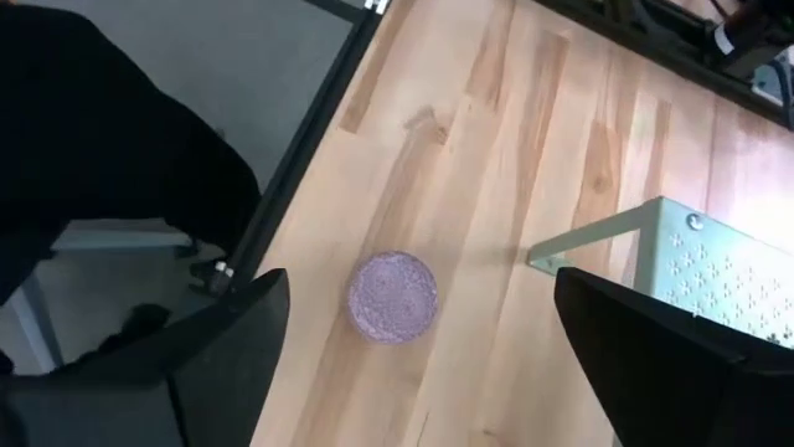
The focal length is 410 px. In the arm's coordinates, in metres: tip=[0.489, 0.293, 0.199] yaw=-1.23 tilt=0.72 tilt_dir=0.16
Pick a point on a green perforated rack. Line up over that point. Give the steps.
Green perforated rack: pixel (732, 279)
Where the gripper would land: (364, 340)
Offset right in the picture ≈ 0.186 m
Offset up in the picture ≈ 0.026 m
Picture right, in the arm's axes = (cos(yaw), sin(yaw)) = (cos(-1.23), sin(-1.23)) = (0.334, -0.942)
Picture up, in the arm's axes = (-sin(yaw), cos(yaw)) = (0.942, 0.334)
Move = offset right × picture right + offset up × picture up = 0.186 × (0.334, -0.942) + 0.026 × (0.942, 0.334) = (0.087, -0.167) m
Goal = tip + move = (0.489, 0.293) + (0.087, -0.167) = (0.576, 0.126) m
Length of the move = √(0.087² + (-0.167)²) = 0.188 m
Lined up before the move (within 0.02 m)? 0.188 ≥ 0.02, so no
